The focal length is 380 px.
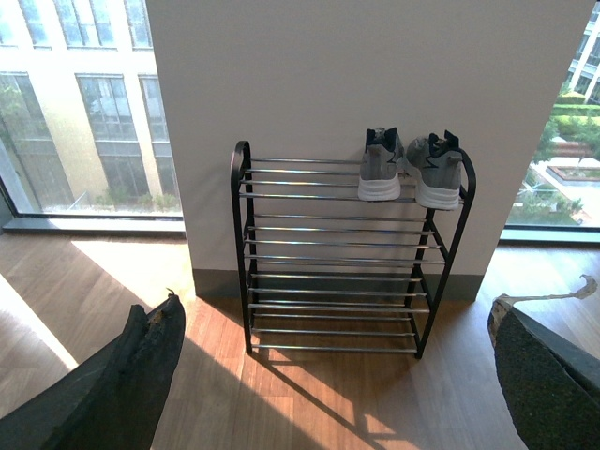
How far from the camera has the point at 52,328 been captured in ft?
3.391

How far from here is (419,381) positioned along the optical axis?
0.906 m

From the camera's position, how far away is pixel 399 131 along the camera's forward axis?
83.1 cm

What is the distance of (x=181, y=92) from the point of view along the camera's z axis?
784mm

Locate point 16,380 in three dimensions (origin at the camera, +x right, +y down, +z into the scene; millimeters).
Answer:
(-691, 365, 904)

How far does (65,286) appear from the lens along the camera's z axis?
1.172 m

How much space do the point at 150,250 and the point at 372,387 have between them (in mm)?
892

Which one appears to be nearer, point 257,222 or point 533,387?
point 533,387

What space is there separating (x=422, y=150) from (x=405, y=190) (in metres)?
0.203

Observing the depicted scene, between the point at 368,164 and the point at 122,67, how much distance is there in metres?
0.939

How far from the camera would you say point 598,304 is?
1.134 m

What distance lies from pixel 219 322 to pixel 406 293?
53.3cm

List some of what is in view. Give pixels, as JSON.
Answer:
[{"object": "pale wall", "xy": [375, 75]}]

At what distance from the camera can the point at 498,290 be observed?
46.60 inches

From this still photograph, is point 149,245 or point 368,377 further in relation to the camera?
point 149,245

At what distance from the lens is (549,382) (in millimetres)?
77

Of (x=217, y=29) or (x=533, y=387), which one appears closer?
(x=533, y=387)

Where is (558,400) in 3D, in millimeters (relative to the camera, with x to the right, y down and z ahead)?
(52, 34, 75)
